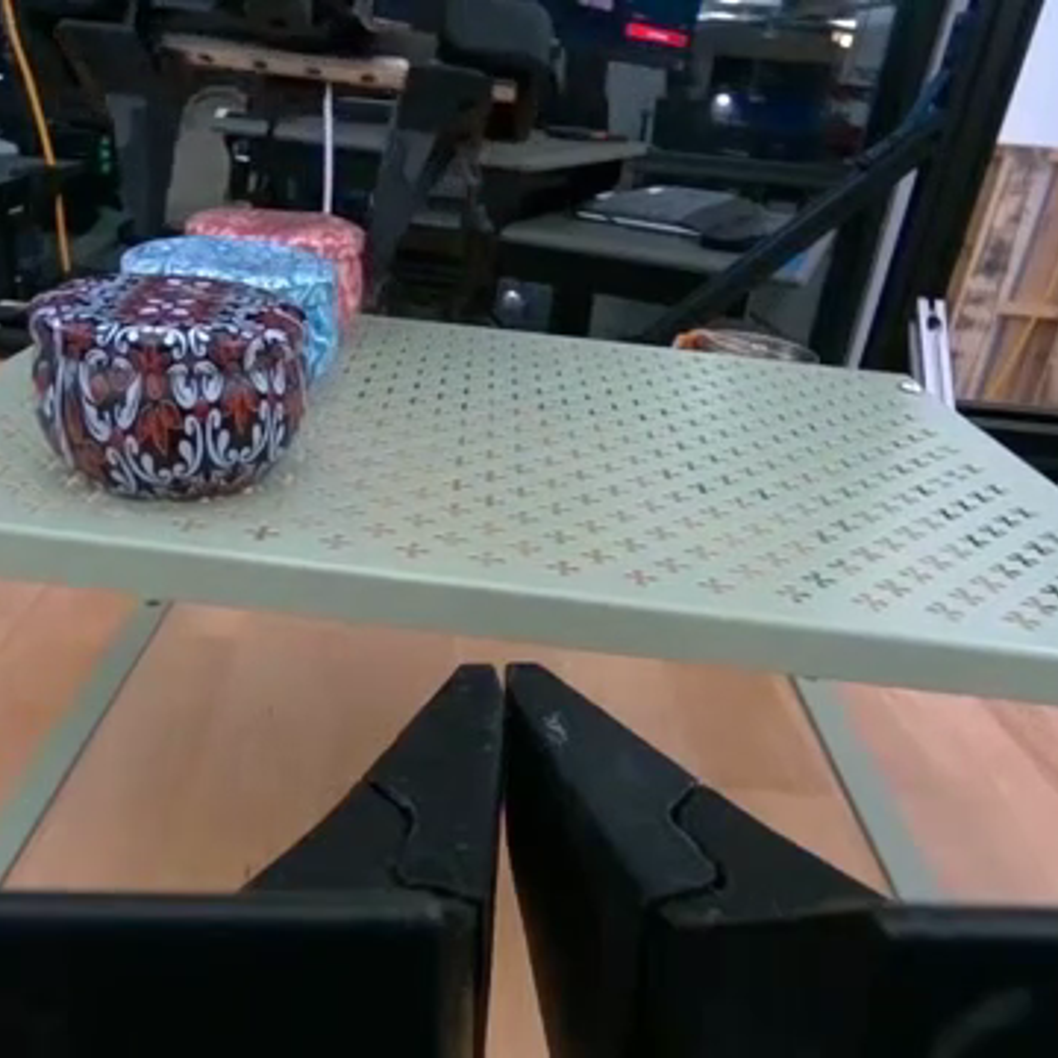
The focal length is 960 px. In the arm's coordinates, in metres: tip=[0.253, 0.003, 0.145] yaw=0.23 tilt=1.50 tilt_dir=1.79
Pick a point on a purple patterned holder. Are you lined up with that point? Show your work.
Purple patterned holder: pixel (171, 354)
Where the gripper would land if it went straight down: below the picture
Error right in the picture: about -0.056 m
Error up in the picture: about 0.089 m
Picture right, in the arm's axes = (cos(yaw), sin(yaw)) = (cos(0.23), sin(0.23)) = (0.974, 0.228)
Picture up, in the arm's axes = (-sin(yaw), cos(yaw)) = (-0.228, 0.974)
Move = error right * picture right + error up * picture up = -0.056 * (0.974, 0.228) + 0.089 * (-0.228, 0.974) = (-0.075, 0.074) m
New position = tip + move = (0.253, 0.003) + (-0.075, 0.074) = (0.178, 0.077) m
Length of the move = sqrt((-0.075)^2 + 0.074^2) = 0.105 m
Lined up (within 0.02 m)? 0.105 >= 0.02, so no
